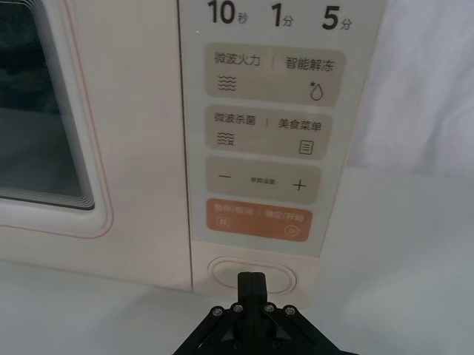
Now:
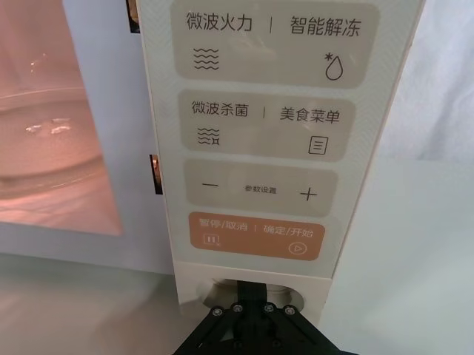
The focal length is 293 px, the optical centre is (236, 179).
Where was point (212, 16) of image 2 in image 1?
[233, 55]
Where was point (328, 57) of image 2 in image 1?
[312, 84]
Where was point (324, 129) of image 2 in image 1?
[310, 135]
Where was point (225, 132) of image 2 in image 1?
[238, 136]
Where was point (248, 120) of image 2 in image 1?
[255, 128]
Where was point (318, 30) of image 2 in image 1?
[305, 66]
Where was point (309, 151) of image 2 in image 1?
[300, 152]
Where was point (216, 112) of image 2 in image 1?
[232, 120]
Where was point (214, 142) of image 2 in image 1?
[229, 143]
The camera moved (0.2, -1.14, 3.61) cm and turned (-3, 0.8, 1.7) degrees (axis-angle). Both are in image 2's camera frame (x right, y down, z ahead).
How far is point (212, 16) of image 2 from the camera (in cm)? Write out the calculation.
Same point in image 1: (233, 55)
Lens distortion: small
With the camera's turn undone = (233, 55) rotated by (3, -0.8, -1.7) degrees = (225, 37)
Shift in y = 37 - 16 = 21 px
Pixels from centre = 37 - 179 = -142 px
Depth = (focal length · move down - pixels from centre · move ahead) / shift = (293 · (-1.14) - (-142) · 3.61) / 21 = (-334.02 - (-512.62)) / 21 = 178.6 / 21 = 8.5 cm
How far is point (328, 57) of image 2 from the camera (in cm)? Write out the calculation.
Same point in image 1: (312, 84)
Lens distortion: small
With the camera's turn undone = (312, 84) rotated by (3, -0.8, -1.7) degrees = (306, 65)
Shift in x = 306 - 328 = -22 px
Pixels from centre = 306 - 236 = 70 px
Depth = (focal length · move right - pixels from centre · move ahead) / shift = (293 · 0.2 - 70 · 3.61) / (-22) = (58.6 - 252.7) / (-22) = -194.1 / (-22) = 8.8 cm
